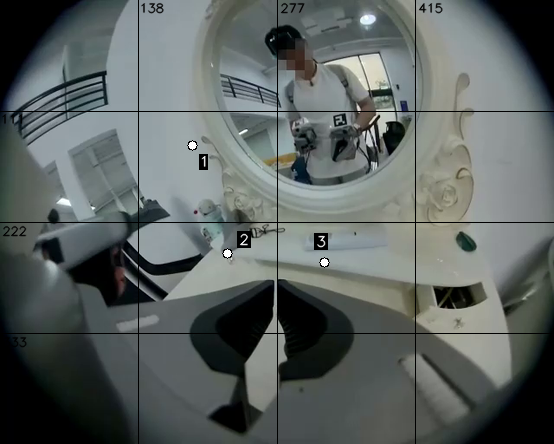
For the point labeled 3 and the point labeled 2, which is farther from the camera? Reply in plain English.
The point labeled 2 lies farther out.
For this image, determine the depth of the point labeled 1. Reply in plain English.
Approximately 0.368 metres.
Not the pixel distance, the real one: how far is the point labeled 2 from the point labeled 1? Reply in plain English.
Straight line: 0.382 metres.
